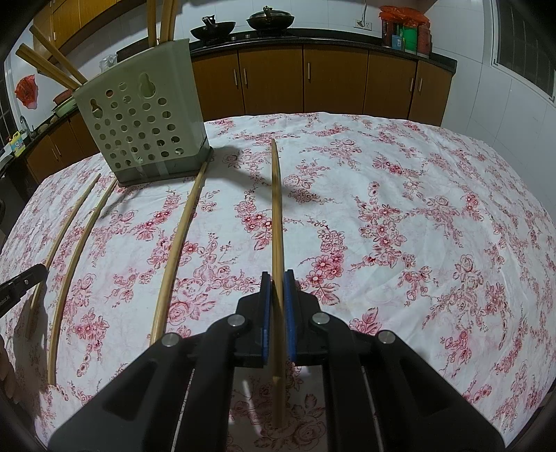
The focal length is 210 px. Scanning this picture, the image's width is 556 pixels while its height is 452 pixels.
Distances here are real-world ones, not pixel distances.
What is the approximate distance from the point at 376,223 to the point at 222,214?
0.416 ft

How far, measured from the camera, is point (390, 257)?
13.8 centimetres

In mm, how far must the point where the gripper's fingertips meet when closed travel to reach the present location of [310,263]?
27

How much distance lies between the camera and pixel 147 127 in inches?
6.56

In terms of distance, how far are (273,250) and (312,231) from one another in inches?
1.32

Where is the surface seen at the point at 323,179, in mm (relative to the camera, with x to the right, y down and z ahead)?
(45, -45, 200)

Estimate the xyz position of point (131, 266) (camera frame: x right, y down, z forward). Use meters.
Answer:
(-0.119, 0.032, 0.144)

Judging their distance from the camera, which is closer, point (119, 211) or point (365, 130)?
point (119, 211)

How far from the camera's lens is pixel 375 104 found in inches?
46.63

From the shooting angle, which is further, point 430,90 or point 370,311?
point 430,90

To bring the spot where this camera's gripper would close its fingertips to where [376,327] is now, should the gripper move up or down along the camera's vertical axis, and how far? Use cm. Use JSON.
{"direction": "down", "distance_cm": 2.4}

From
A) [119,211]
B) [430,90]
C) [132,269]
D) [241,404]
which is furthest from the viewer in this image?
[430,90]

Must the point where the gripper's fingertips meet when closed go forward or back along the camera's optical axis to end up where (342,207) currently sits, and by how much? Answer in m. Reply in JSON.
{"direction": "forward", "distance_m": 0.044}

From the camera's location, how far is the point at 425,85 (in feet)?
3.268

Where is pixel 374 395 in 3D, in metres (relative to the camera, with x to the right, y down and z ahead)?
(0.031, 0.054, 0.047)

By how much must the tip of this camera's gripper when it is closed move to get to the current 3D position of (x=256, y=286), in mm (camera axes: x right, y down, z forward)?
(-14, 1, 3)

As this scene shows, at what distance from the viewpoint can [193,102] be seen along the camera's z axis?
18.0cm

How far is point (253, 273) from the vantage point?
13.8cm

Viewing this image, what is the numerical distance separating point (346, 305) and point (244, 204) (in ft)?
0.377

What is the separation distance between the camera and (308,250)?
14.7 centimetres

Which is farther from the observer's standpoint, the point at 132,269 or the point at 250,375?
the point at 132,269

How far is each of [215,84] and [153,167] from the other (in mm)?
1208

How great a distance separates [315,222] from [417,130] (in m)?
0.308

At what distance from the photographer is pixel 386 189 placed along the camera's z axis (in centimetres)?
18.7

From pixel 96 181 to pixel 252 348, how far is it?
1.131 ft

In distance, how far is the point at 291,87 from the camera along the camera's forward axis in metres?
1.122

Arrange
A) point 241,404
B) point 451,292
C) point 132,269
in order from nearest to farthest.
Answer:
point 241,404
point 451,292
point 132,269
